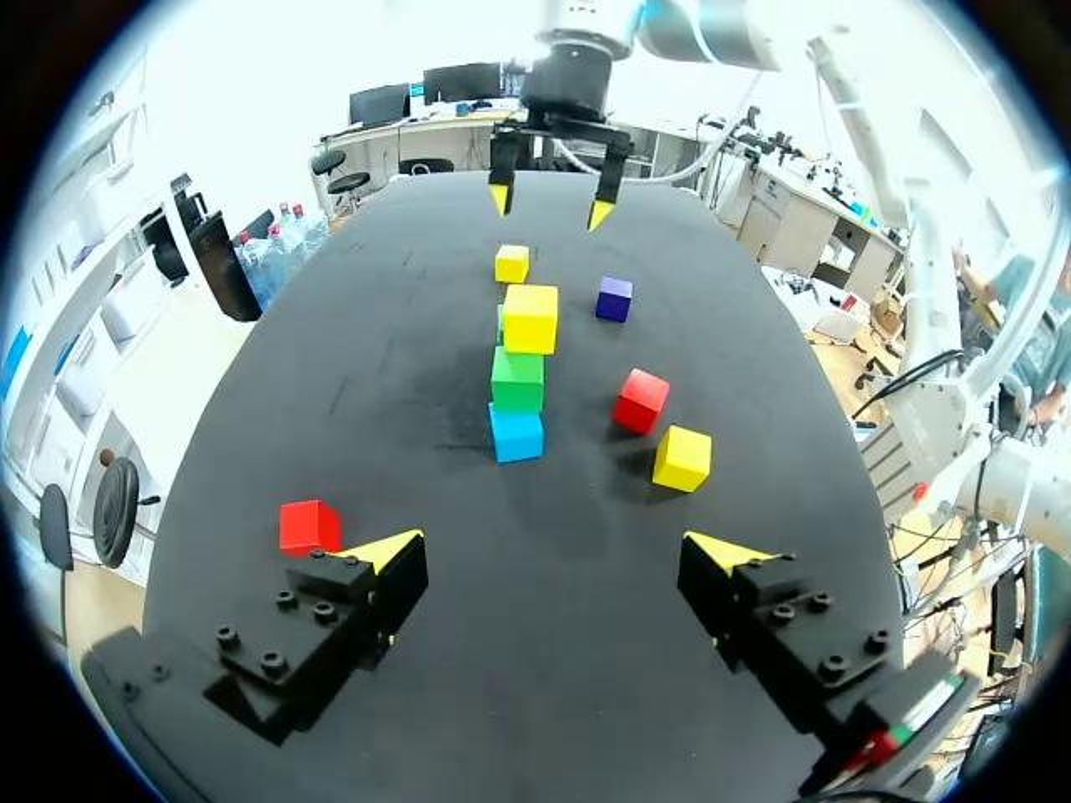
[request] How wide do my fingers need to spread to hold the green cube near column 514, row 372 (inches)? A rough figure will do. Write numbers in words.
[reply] One inch
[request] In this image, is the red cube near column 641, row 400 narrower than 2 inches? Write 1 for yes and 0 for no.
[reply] 1
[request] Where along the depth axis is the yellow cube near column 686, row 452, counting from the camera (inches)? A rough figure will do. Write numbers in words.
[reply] Eight inches
